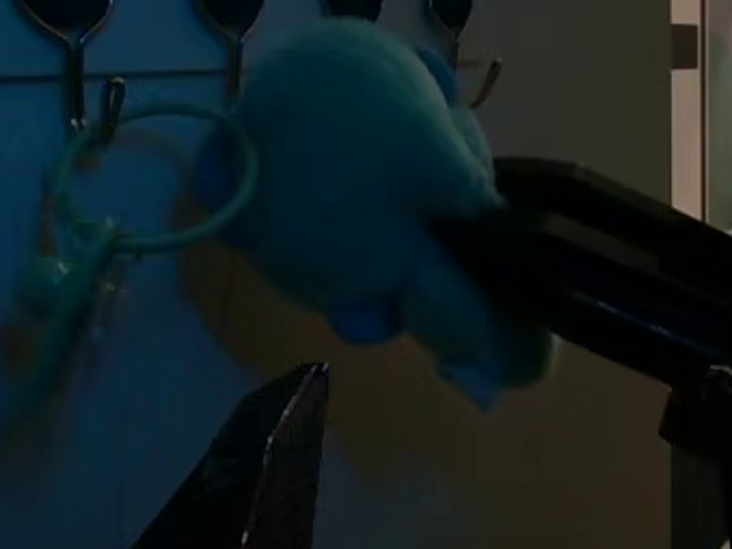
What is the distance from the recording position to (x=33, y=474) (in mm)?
202

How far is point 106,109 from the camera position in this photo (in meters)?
0.205

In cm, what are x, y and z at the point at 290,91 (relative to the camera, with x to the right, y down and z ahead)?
(-1.5, -3.8, 18.2)

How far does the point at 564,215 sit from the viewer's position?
182 millimetres

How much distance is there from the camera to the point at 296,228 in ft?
0.610

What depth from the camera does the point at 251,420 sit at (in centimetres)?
9.3

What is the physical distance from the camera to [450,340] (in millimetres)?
182

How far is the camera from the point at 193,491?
0.083 metres

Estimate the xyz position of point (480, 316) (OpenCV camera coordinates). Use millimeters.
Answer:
(24, 9, 180)

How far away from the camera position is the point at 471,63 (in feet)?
0.988

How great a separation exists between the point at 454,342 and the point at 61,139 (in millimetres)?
98

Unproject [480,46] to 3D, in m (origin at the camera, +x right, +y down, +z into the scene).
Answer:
(0.041, -0.080, 0.303)

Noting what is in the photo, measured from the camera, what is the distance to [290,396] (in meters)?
0.099

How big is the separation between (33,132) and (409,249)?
0.086 meters
